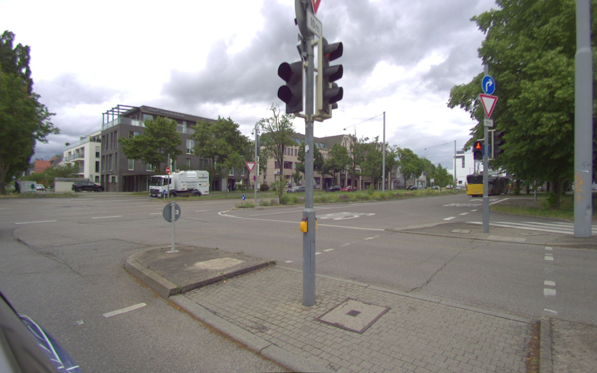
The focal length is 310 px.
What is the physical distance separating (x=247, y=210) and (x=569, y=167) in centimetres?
1607

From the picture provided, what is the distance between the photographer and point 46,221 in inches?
478

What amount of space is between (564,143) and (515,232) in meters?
8.72

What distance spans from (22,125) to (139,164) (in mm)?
21588

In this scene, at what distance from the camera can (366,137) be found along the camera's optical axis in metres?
58.6

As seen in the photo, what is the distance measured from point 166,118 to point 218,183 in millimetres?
22820

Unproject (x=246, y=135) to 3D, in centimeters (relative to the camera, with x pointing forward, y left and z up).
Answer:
(4891, 748, 770)

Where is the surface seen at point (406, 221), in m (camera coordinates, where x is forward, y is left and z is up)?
(11.09, -4.02, -1.26)

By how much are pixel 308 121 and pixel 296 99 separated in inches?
11.8

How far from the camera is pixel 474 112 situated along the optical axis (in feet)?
67.9

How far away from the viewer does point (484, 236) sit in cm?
833

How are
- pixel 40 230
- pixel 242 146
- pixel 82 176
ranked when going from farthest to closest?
pixel 82 176
pixel 242 146
pixel 40 230

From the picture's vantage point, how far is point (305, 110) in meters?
3.85

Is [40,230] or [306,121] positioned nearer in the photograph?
[306,121]

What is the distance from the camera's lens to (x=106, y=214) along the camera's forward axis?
50.5 ft

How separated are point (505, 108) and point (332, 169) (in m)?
60.8

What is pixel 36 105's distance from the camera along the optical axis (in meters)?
31.7

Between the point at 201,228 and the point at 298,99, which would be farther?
the point at 201,228

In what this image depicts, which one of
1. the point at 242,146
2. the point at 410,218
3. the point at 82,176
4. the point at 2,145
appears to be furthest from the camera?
the point at 82,176

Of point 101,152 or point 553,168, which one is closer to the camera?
point 553,168

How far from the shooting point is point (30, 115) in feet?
97.7

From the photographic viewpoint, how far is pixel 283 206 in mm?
20539

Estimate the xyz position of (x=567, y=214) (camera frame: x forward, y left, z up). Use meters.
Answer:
(12.91, -11.37, -1.19)
